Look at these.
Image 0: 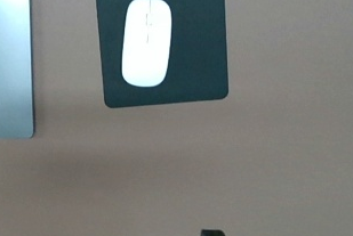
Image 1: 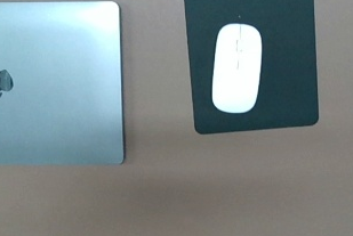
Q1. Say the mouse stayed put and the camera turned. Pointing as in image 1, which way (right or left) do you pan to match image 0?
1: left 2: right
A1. 2

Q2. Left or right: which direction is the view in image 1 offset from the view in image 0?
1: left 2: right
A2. 1

